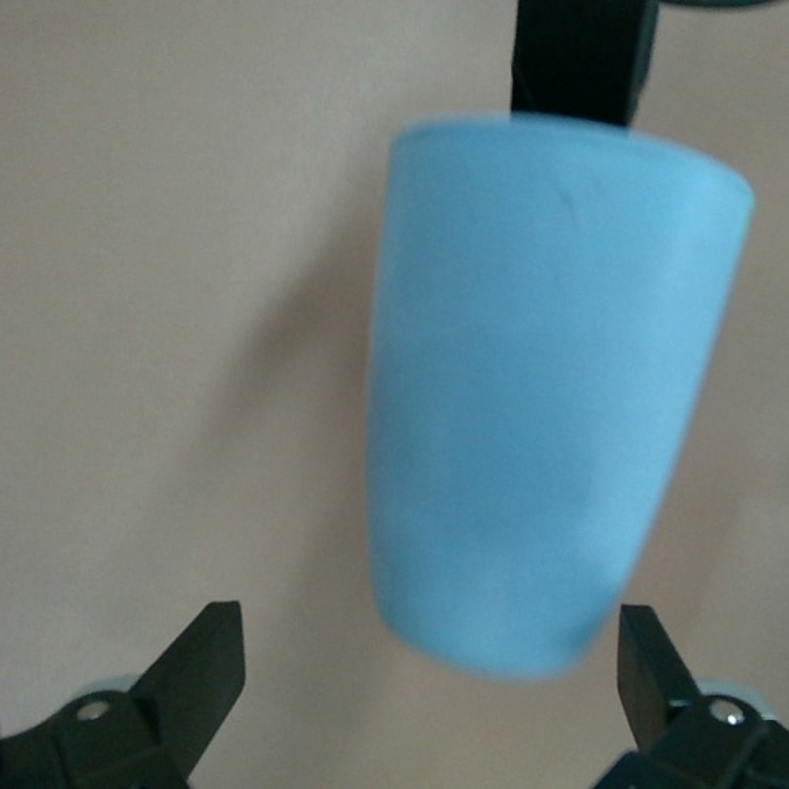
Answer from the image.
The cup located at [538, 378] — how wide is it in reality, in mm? Roughly 113 mm
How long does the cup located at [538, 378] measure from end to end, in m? Roughly 0.183 m
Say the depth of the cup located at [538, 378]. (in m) Roughly 0.196 m
